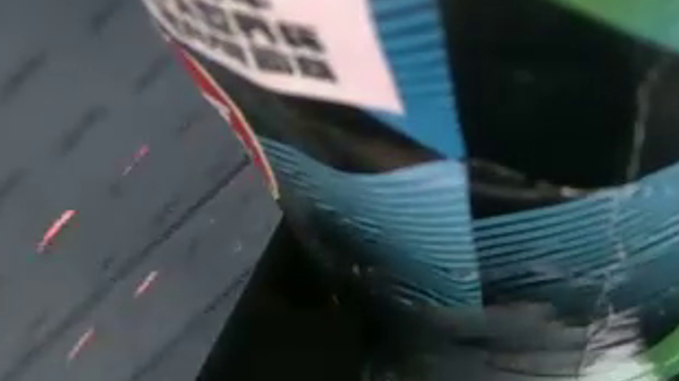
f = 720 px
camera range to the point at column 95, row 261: 204 mm
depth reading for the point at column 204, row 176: 215 mm
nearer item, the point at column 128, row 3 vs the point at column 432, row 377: The point at column 432, row 377
